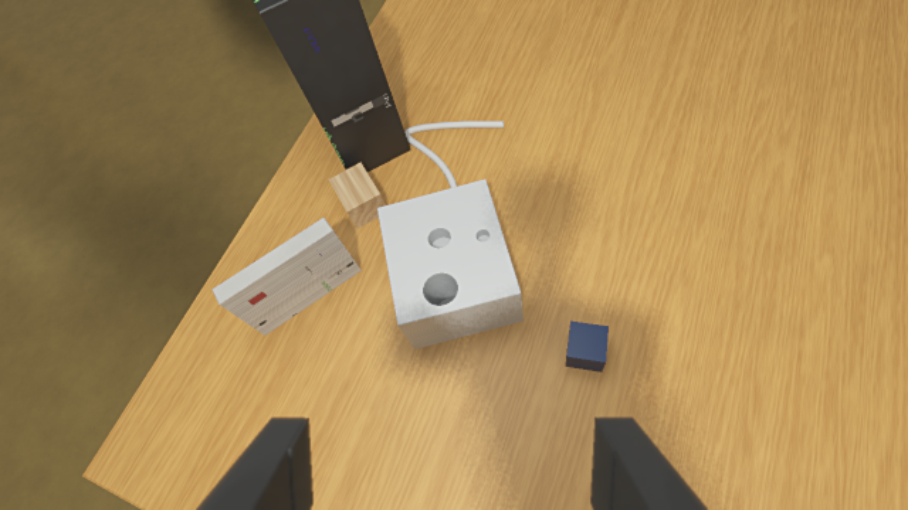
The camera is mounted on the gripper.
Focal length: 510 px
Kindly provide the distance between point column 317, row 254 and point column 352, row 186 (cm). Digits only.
8.8
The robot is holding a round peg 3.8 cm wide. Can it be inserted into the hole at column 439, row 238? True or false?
False.
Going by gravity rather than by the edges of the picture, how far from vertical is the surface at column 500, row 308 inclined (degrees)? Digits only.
0
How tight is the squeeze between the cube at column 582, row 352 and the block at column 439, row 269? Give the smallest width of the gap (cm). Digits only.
3.6
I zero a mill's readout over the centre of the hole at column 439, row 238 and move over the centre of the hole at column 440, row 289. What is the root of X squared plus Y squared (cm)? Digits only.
4.2
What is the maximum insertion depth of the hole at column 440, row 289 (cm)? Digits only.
4.9
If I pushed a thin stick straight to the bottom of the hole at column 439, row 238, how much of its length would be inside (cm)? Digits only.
1.5
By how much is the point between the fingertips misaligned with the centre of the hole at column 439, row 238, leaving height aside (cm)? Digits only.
18.2
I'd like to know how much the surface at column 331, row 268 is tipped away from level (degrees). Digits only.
90
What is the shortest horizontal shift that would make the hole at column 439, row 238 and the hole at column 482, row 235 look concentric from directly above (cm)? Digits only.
3.3
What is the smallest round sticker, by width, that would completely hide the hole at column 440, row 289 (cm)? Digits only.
2.6
